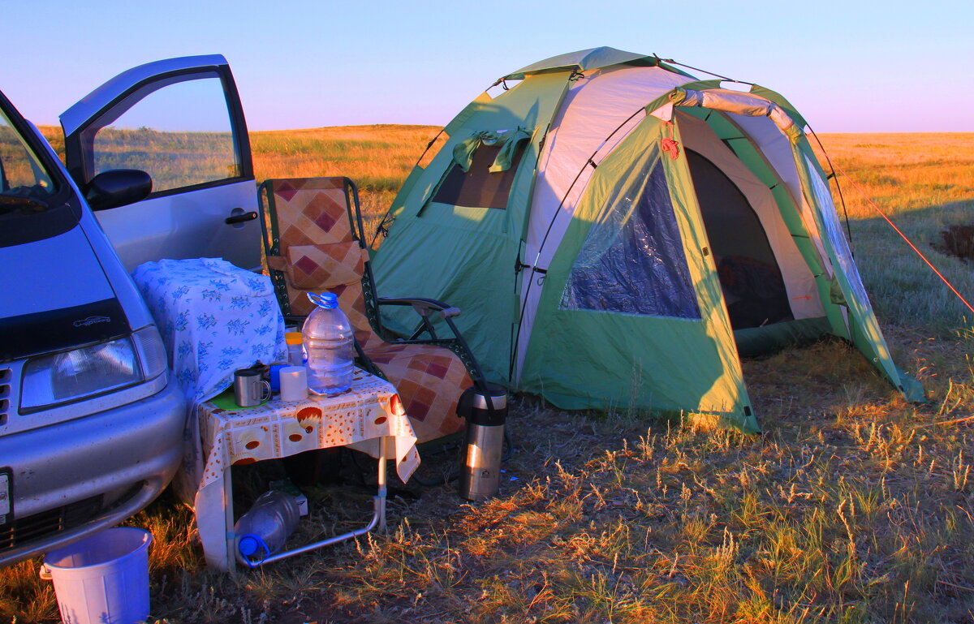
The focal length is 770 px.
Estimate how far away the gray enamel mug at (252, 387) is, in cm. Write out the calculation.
Opposite edges: (252, 367), (252, 406)
Physical span: about 14.1 cm
Span in pixels = 406 - 367 = 39 px
Distance = focal length * physical span / span in pixels = 770 * 14.1 / 39 = 278.4 cm
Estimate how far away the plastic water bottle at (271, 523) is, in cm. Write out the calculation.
Opposite edges: (293, 496), (238, 555)
Physical span: about 31.9 cm
Span in pixels = sqrt((293 - 238)^2 + (555 - 496)^2) = 81 px
Distance = focal length * physical span / span in pixels = 770 * 31.9 / 81 = 303.2 cm
